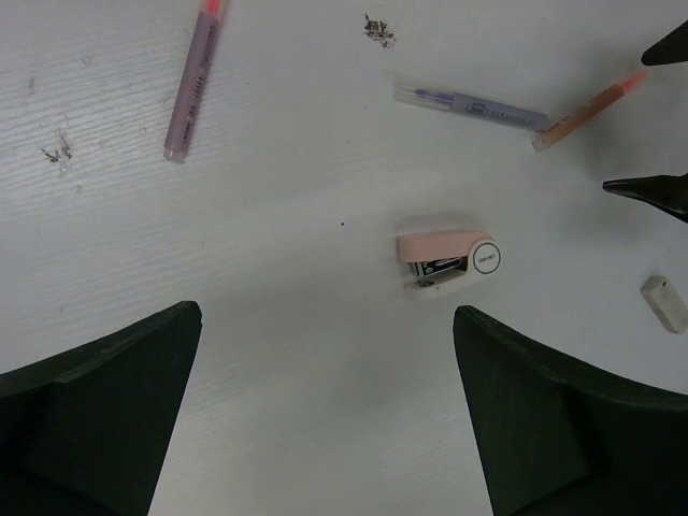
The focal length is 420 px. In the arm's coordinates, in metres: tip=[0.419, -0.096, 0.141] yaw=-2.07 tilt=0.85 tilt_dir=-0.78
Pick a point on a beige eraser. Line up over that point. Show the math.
Beige eraser: at (660, 295)
Going straight down, the gripper lands at: (273, 276)
Gap right in the image ≈ 0.315 m
Gap up in the image ≈ -0.023 m
Image right, in the arm's axes = (cos(yaw), sin(yaw)) = (cos(-2.07), sin(-2.07)) = (-0.479, -0.878)
Image up, in the arm's axes = (-sin(yaw), cos(yaw)) = (0.878, -0.479)
Move = gap right · image right + gap up · image up = 0.315 · (-0.479, -0.878) + (-0.023) · (0.878, -0.479) = (-0.171, -0.266) m
New position = tip + move = (0.419, -0.096) + (-0.171, -0.266) = (0.248, -0.362) m
Length of the move = √((-0.171)² + (-0.266)²) = 0.316 m
Lined up before moving (within 0.02 m)? 0.316 ≥ 0.02, so no
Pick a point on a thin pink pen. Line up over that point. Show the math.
Thin pink pen: at (201, 48)
Going straight down, the gripper lands at: (273, 276)
Gap right in the image ≈ -0.041 m
Gap up in the image ≈ 0.128 m
Image right, in the arm's axes = (cos(yaw), sin(yaw)) = (cos(-2.07), sin(-2.07)) = (-0.479, -0.878)
Image up, in the arm's axes = (-sin(yaw), cos(yaw)) = (0.878, -0.479)
Move = gap right · image right + gap up · image up = -0.041 · (-0.479, -0.878) + 0.128 · (0.878, -0.479) = (0.132, -0.025) m
New position = tip + move = (0.419, -0.096) + (0.132, -0.025) = (0.551, -0.121) m
Length of the move = √(0.132² + (-0.025)²) = 0.134 m
Lined up before moving (within 0.02 m)? 0.134 ≥ 0.02, so no
